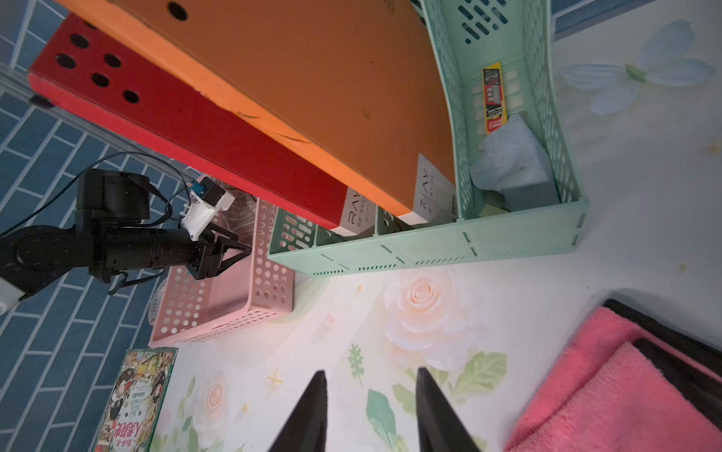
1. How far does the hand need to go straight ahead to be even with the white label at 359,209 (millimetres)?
The white label at 359,209: 206 mm.
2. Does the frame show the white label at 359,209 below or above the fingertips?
The white label at 359,209 appears above the fingertips in the frame.
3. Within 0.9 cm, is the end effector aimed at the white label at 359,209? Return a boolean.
False
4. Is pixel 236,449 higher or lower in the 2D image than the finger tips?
Pixel 236,449 is lower in the 2D image.
